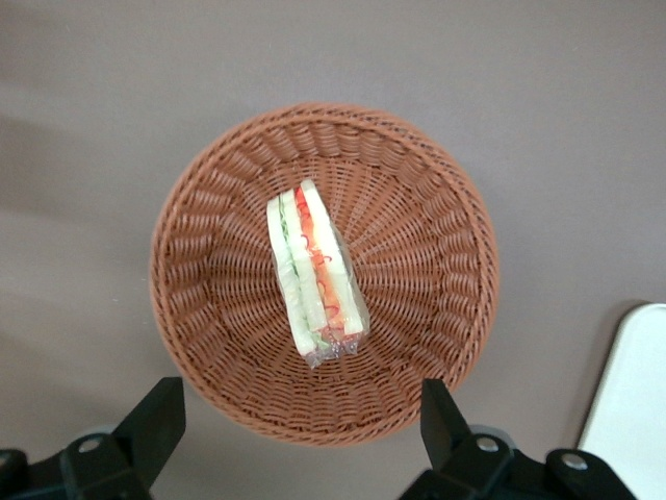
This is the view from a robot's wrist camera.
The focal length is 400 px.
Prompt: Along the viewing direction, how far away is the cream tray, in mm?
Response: 404

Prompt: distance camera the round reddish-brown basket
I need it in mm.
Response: 374

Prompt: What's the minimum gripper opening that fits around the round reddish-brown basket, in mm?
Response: 290

